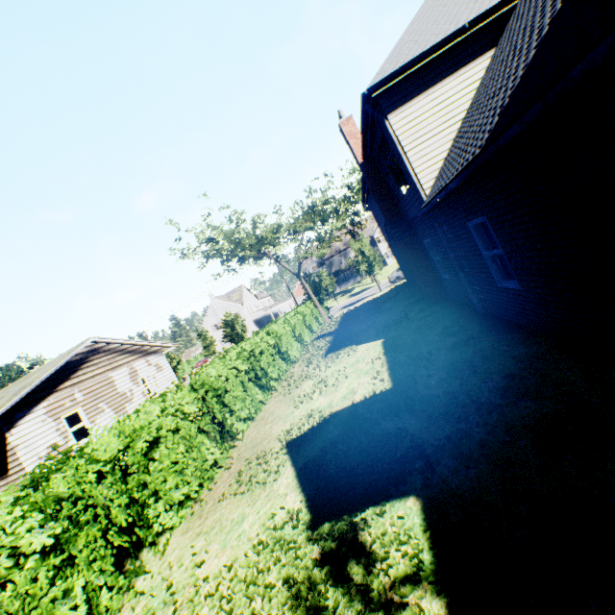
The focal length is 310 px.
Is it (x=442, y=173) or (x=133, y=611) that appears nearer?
(x=133, y=611)

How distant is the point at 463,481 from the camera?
3.75 metres

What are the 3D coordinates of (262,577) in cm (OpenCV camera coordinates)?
(-56, 338, 386)

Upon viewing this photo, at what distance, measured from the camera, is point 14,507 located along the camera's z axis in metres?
4.65

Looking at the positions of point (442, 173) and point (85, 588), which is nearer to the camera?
point (85, 588)

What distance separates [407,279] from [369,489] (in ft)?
64.8

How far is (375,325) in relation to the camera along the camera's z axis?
1513 cm

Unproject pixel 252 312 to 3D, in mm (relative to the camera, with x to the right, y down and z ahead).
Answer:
(-12163, 1163, 67688)

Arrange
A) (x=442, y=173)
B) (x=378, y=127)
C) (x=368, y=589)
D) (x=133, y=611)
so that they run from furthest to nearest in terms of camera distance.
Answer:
(x=378, y=127) > (x=442, y=173) > (x=133, y=611) > (x=368, y=589)

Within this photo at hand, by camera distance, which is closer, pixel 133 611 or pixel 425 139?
pixel 133 611

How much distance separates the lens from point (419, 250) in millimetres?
12727

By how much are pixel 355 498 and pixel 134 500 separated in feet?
14.8

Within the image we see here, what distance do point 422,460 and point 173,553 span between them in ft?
15.2

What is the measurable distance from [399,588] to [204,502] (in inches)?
199

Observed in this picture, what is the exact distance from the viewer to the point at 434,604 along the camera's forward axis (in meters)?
2.70

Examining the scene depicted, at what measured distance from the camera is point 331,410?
775cm

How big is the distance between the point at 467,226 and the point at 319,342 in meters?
12.3

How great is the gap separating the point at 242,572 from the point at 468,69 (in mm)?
11751

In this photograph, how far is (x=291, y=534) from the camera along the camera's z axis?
4344 millimetres

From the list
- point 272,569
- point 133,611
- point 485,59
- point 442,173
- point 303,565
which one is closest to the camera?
point 303,565

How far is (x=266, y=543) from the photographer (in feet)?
14.4

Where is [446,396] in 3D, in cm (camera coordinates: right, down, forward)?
(256, 164, 568)

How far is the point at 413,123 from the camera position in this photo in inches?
333
